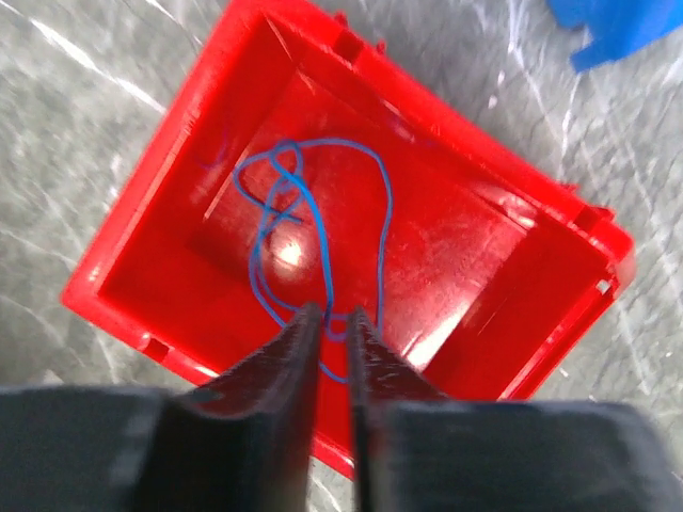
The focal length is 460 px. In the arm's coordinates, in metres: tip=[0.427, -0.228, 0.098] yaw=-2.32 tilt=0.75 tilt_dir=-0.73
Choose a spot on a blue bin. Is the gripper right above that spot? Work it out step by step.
Blue bin: at (625, 24)
Where the gripper would land: (343, 274)
Offset right in the picture: about 0.090 m
Offset up in the picture: about 0.092 m
Picture right, in the arm's axes = (cos(yaw), sin(yaw)) = (cos(-2.32), sin(-2.32)) = (-0.681, -0.732)
Picture up, in the arm's axes = (-sin(yaw), cos(yaw)) = (0.732, -0.681)
Move = offset right * picture right + offset up * picture up = 0.090 * (-0.681, -0.732) + 0.092 * (0.732, -0.681) = (0.006, -0.129) m
New position = tip + move = (0.427, -0.228) + (0.006, -0.129) = (0.433, -0.357) m
Distance to move = sqrt(0.006^2 + (-0.129)^2) = 0.129 m
Lined up (within 0.02 m)? 0.129 >= 0.02, so no
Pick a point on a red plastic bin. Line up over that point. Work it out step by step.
Red plastic bin: at (509, 258)
Where the gripper would land: (343, 274)
Offset right in the picture: about 0.080 m
Offset up in the picture: about 0.008 m
Picture right, in the arm's axes = (cos(yaw), sin(yaw)) = (cos(-2.32), sin(-2.32)) = (-0.681, -0.732)
Picture up, in the arm's axes = (-sin(yaw), cos(yaw)) = (0.732, -0.681)
Move = offset right * picture right + offset up * picture up = 0.080 * (-0.681, -0.732) + 0.008 * (0.732, -0.681) = (-0.049, -0.064) m
New position = tip + move = (0.427, -0.228) + (-0.049, -0.064) = (0.378, -0.292) m
Distance to move = sqrt((-0.049)^2 + (-0.064)^2) = 0.081 m
Lined up to begin with (within 0.02 m)? 0.081 >= 0.02, so no
